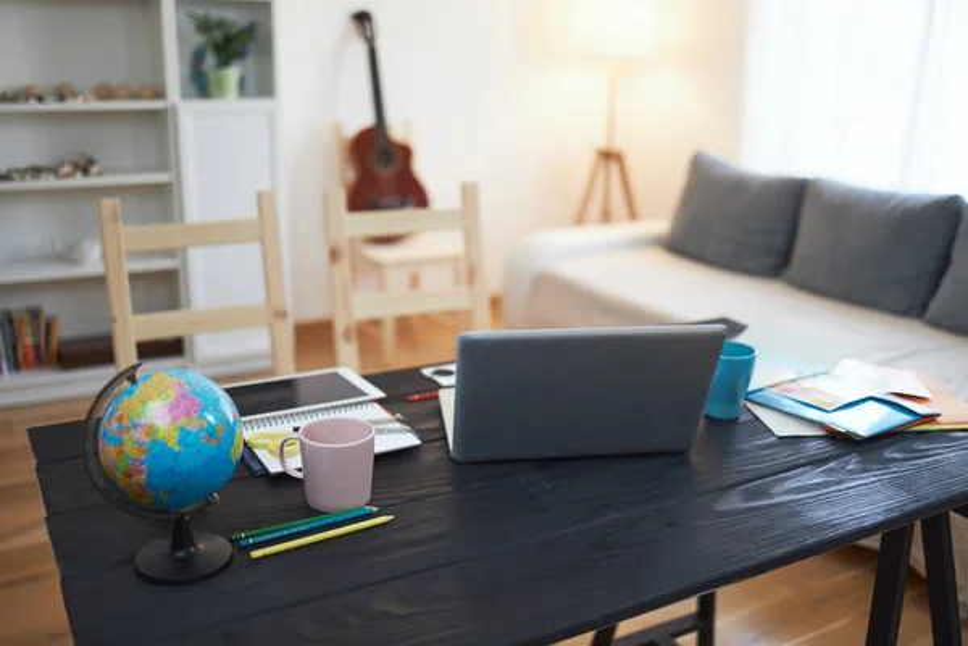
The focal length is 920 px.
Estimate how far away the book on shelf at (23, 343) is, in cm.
311.3
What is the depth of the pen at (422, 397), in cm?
142.5
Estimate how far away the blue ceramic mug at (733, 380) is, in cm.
133.3
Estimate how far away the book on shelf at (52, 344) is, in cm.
317.6
